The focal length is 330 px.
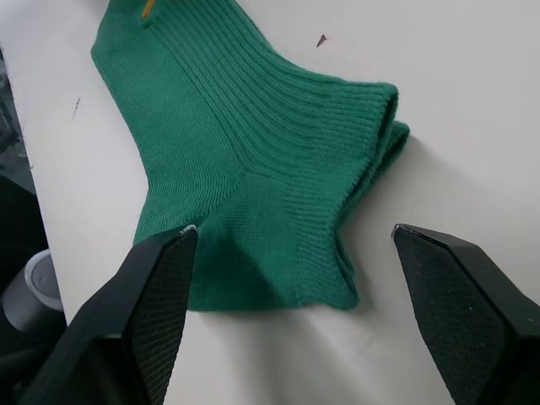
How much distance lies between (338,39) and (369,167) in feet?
0.221

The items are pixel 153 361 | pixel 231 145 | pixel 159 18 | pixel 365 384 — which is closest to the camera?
pixel 153 361

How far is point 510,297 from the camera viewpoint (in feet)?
0.198

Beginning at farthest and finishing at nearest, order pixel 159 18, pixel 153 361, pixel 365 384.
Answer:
pixel 159 18
pixel 365 384
pixel 153 361

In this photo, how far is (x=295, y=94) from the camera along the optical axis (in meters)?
0.115

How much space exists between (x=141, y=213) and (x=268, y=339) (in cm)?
7.4

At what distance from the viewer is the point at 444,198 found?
97mm

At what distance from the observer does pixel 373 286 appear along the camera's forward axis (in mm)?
98

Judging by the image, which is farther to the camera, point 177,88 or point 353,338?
point 177,88

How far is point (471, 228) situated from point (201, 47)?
5.26 inches

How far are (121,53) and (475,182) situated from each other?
0.604ft

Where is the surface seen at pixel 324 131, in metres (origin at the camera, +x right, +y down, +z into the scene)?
(0.017, -0.021, 0.103)

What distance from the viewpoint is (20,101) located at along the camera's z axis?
0.746ft

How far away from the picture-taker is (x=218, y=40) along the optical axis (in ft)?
0.489

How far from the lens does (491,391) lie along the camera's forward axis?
0.061 metres

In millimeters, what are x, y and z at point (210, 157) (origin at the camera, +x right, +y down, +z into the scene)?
(-24, -17, 131)

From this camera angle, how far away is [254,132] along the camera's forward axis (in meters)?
0.124

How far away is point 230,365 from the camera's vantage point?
0.357 ft

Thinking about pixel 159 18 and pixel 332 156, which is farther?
pixel 159 18

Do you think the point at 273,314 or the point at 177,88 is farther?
the point at 177,88

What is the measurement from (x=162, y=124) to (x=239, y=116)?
4.2 centimetres

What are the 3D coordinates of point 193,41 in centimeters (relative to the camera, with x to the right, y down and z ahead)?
(-3.7, -7.6, 15.7)

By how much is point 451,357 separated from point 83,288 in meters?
0.139
